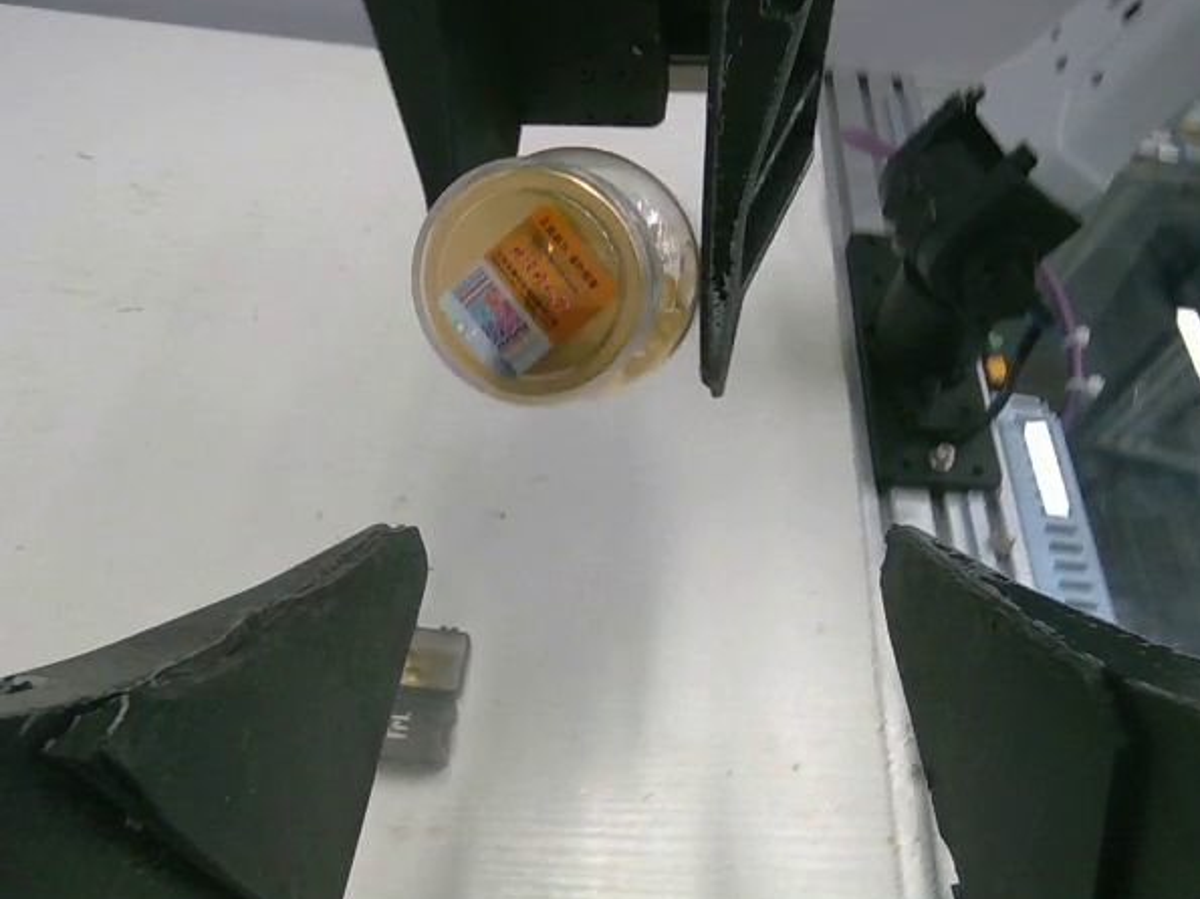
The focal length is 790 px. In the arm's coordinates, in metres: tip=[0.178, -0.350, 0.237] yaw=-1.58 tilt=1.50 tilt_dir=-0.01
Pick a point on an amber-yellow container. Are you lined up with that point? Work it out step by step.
Amber-yellow container: at (557, 254)
Going straight down, the gripper lands at: (612, 799)
Error right in the image ≈ -0.017 m
Error up in the image ≈ 0.026 m
Image right, in the arm's axes = (cos(yaw), sin(yaw)) = (cos(-1.58), sin(-1.58)) = (-0.009, -1.000)
Image up, in the arm's axes = (-sin(yaw), cos(yaw)) = (1.000, -0.009)
Move = error right · image right + error up · image up = -0.017 · (-0.009, -1.000) + 0.026 · (1.000, -0.009) = (0.026, 0.017) m
Goal = tip + move = (0.178, -0.350) + (0.026, 0.017) = (0.204, -0.333) m
Length of the move = √(0.026² + 0.017²) = 0.031 m
Lined up (within 0.02 m)? 0.031 ≥ 0.02, so no
